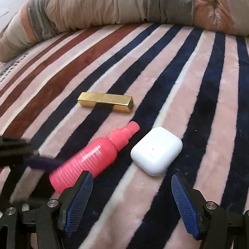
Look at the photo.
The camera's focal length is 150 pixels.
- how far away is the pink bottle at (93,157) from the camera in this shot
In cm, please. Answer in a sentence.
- The pink bottle at (93,157) appears at a camera distance of 15.2 cm.
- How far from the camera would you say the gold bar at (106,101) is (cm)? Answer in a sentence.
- The camera is separated from the gold bar at (106,101) by 21.4 cm.
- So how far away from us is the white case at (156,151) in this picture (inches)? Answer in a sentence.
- Seen from the camera, the white case at (156,151) lies at a depth of 6.0 in.
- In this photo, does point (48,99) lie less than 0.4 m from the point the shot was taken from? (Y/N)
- Y.
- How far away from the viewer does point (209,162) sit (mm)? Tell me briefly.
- The range from the camera to point (209,162) is 145 mm.
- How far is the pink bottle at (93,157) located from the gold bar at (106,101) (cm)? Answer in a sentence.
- Measured point to point, the pink bottle at (93,157) and the gold bar at (106,101) are 9.2 cm apart.
